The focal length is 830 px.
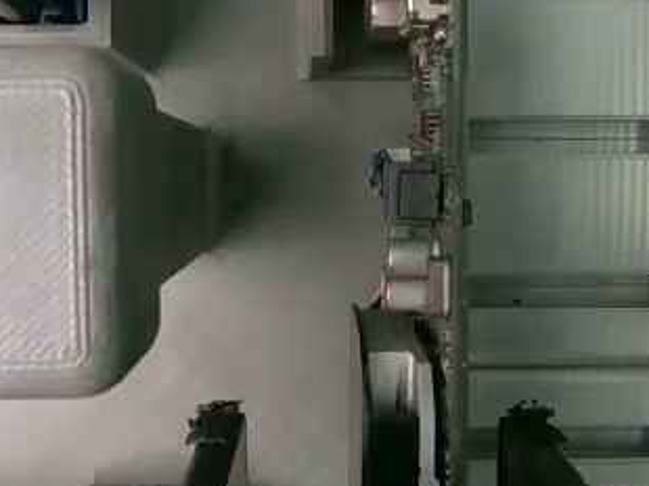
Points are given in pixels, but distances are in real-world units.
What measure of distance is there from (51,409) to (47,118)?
16.1 cm

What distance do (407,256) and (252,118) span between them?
0.081 meters

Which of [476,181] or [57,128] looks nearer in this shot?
[57,128]

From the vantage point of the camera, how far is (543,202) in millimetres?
210

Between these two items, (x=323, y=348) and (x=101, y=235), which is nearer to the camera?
(x=101, y=235)

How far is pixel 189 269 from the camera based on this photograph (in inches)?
8.12

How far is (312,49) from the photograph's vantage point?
0.542 feet

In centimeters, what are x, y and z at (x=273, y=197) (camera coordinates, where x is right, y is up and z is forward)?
(-1.3, 1.1, 20.5)

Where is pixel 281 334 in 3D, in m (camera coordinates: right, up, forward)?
(-0.011, -0.022, 0.208)

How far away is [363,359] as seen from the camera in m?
0.138

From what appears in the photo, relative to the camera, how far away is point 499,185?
0.209m

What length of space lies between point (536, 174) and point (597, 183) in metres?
0.016

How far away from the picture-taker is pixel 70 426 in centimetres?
20.9

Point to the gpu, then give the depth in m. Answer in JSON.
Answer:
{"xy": [417, 308], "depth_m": 0.138}

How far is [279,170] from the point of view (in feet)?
0.669

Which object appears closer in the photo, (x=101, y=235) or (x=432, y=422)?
(x=101, y=235)

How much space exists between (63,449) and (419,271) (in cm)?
12.0

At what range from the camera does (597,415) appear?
0.705 feet
